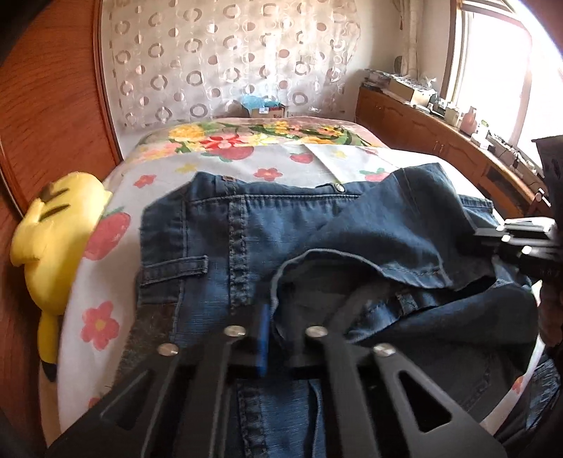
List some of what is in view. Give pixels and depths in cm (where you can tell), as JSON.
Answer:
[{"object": "wooden panel", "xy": [46, 106]}, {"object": "bed", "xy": [165, 176], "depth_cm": 26.0}, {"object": "jeans", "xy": [225, 254], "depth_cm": 13.7}]

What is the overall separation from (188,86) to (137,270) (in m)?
1.935

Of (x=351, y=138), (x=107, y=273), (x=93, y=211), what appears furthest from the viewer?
(x=351, y=138)

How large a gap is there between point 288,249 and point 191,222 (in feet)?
0.237

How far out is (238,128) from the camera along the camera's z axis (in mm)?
1122

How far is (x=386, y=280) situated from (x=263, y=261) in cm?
8.3

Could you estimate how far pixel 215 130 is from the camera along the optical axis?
42.21 inches

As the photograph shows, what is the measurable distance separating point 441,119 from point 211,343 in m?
1.936

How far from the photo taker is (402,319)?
0.117 m

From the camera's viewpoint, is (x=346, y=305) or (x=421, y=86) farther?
(x=421, y=86)

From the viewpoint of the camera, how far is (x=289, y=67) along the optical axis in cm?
151.4

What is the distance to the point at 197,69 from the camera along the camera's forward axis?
134.8cm

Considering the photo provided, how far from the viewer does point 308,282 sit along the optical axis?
0.425 ft

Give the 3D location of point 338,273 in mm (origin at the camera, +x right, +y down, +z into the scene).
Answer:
(39, 25, 131)

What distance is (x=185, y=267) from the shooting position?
0.434 feet

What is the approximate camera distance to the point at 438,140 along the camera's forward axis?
1.088m

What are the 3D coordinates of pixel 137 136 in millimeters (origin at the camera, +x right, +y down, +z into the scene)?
(-1330, -939, 1598)

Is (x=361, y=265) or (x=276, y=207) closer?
(x=361, y=265)
